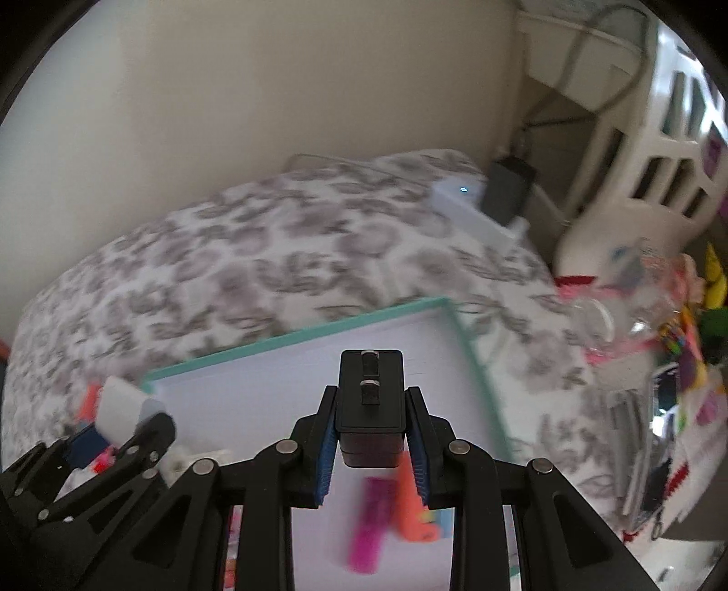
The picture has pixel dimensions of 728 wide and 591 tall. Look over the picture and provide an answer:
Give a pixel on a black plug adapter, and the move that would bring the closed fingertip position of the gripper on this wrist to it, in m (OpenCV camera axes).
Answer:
(370, 408), offset (0.000, -0.002, -0.022)

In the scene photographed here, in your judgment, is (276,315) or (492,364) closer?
(492,364)

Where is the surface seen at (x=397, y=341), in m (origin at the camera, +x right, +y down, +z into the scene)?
(0.025, 0.018, 0.237)

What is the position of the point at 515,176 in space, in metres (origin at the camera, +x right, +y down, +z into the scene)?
(0.136, -0.133, 0.209)

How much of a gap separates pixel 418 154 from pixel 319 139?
0.159 m

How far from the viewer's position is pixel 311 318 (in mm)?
256

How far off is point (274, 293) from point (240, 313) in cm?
4.0

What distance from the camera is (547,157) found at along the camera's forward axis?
32.7cm

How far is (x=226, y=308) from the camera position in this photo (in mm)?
266

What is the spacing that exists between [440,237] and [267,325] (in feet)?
0.673

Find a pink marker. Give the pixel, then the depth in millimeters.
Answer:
(367, 527), 161 millimeters

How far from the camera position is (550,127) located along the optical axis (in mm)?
320

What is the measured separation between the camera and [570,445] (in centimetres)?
18.2

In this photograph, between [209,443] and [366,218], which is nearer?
[209,443]

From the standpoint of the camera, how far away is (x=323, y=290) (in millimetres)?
269

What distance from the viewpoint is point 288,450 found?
76mm

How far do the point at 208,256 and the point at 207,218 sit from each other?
3.44 inches

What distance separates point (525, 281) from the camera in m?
0.264

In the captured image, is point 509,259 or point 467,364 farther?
point 509,259

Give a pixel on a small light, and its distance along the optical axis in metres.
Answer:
(463,189), 0.290 metres
